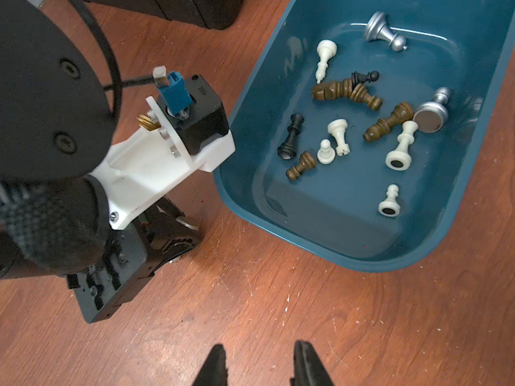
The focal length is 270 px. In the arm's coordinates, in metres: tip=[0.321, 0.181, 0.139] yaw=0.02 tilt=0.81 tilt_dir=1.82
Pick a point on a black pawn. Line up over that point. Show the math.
Black pawn: pixel (285, 152)
Going straight down, the gripper lands at: (305, 330)
Error right in the picture ≈ -0.011 m
Error up in the picture ≈ 0.142 m
Picture right, in the arm's axes = (cos(yaw), sin(yaw)) = (cos(0.02), sin(0.02)) = (1.000, 0.020)
Picture up, in the arm's axes = (-sin(yaw), cos(yaw)) = (-0.020, 1.000)
Move = error right · picture right + error up · picture up = -0.011 · (1.000, 0.020) + 0.142 · (-0.020, 1.000) = (-0.014, 0.142) m
Goal = tip + move = (0.321, 0.181) + (-0.014, 0.142) = (0.307, 0.323) m
Length of the move = √((-0.014)² + 0.142²) = 0.143 m
Lined up before moving (within 0.02 m)? 0.143 ≥ 0.02, so no
